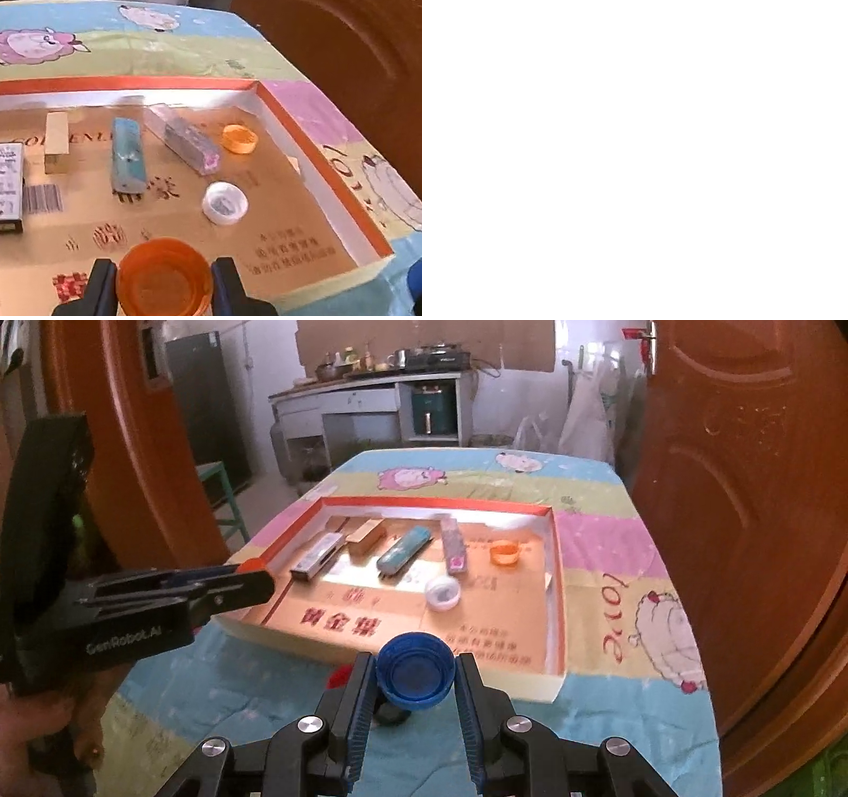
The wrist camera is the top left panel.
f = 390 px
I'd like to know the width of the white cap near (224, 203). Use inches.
About 1.3 inches
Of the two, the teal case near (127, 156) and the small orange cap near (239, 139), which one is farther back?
The small orange cap
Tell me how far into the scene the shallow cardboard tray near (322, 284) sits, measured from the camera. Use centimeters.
About 21.3 centimeters
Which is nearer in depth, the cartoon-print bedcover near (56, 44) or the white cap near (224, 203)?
The white cap
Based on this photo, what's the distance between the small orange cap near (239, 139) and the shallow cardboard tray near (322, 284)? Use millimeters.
About 157 millimeters
